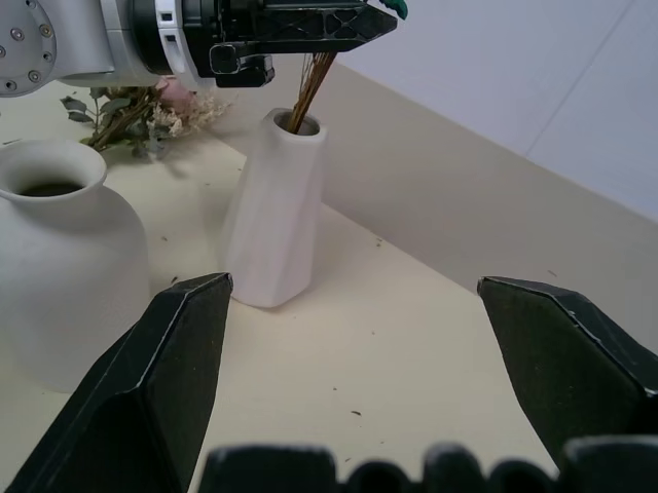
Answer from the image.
Q: Along the viewing direction, how far away is the point at 218,76? Answer in a sentence.
A: Judging by eye, the point at 218,76 is 20.6 centimeters from the camera.
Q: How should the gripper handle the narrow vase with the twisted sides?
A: Grip it gently around the body and keep it upright, since it could tip over or break.
Q: Do you think the tall vase at pixel 275,211 or the point at 202,108 is closer to the camera? Answer in a sentence.
A: Of the two, the tall vase at pixel 275,211 and the point at 202,108, the one nearest the camera is the tall vase at pixel 275,211.
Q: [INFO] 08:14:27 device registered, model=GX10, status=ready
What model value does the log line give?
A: The log line gives the model as GX10.
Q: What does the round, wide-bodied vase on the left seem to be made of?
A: It seems to be made of ceramic with a matte finish.
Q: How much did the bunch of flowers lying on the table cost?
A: I can't tell the price of the flowers from a photo.
Q: How distant is the point at 423,98 from the tall vase at pixel 275,211? Answer in a sentence.
A: The tall vase at pixel 275,211 and the point at 423,98 are 52.9 centimeters apart.
